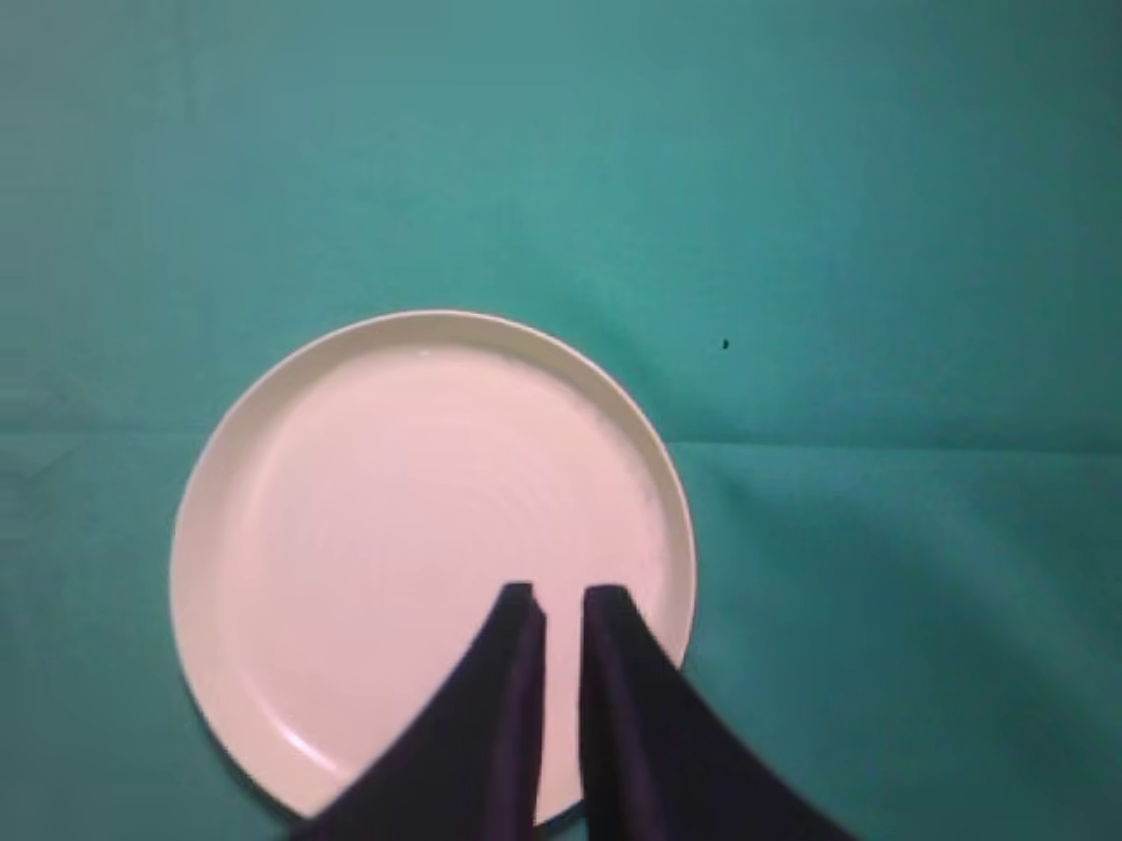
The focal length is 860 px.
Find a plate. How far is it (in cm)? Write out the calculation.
Location: (426, 459)
Opposite edges: (172, 559), (695, 571)
Size in the image = √((695 − 172)² + (571 − 559)²) = 523 px
Actual size ≈ 20.1 cm
Depth = focal length × actual size ÷ size in the image = 860 × 20.1 ÷ 523 = 33.1 cm
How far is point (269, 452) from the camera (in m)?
0.354
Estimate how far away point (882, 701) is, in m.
0.333
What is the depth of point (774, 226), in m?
0.362
